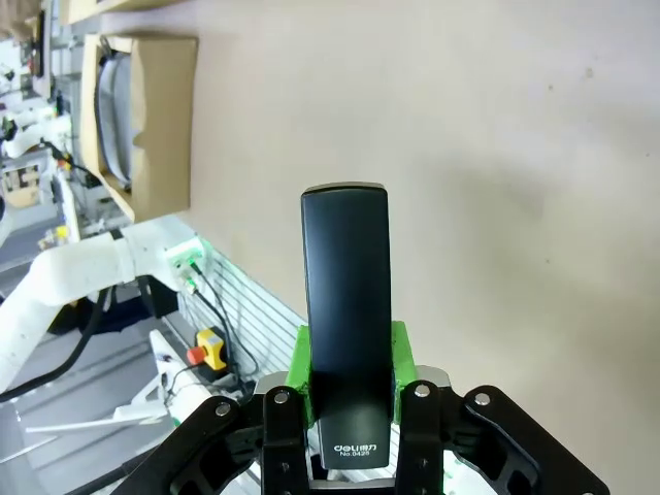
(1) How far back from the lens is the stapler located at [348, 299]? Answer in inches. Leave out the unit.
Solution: 4.6
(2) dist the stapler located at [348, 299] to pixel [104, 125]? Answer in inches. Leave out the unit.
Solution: 19.7
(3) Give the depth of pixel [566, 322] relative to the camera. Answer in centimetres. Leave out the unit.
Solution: 20.7
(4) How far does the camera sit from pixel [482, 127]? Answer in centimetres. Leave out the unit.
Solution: 21.1
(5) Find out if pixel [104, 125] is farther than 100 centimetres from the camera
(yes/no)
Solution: no
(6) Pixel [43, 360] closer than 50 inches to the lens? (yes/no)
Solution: no
